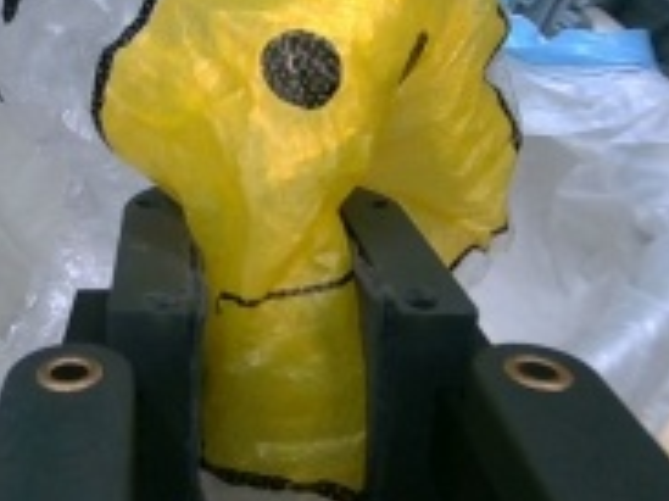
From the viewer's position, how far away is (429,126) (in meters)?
0.112

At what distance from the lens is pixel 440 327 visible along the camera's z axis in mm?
80

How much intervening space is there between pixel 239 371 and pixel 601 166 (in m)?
0.154

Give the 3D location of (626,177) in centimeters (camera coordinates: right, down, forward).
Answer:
(7.1, -1.9, 21.4)

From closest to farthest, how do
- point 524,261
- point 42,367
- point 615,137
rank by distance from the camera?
point 42,367 < point 615,137 < point 524,261

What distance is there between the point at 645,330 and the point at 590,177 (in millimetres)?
59

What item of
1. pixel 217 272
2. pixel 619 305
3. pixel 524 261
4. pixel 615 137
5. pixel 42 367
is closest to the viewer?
pixel 42 367

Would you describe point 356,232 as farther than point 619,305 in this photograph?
No

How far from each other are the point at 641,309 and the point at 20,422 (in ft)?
0.477

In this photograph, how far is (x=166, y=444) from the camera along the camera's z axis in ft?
0.257

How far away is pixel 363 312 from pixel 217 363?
0.059 feet

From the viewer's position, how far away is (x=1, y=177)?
0.270 m

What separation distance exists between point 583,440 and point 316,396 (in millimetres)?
31

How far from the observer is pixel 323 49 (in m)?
0.089

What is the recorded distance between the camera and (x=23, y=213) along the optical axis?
11.31 inches

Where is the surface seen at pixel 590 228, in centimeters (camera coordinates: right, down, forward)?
(6.6, -0.6, 22.5)

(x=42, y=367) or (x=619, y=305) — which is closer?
(x=42, y=367)

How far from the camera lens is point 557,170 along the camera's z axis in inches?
9.01

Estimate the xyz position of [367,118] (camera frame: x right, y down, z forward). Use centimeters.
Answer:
(0.3, -1.5, 9.2)

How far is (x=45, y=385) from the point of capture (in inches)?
2.63

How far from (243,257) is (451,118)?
0.039 metres

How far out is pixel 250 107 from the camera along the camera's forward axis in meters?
0.088

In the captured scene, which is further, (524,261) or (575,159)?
(524,261)
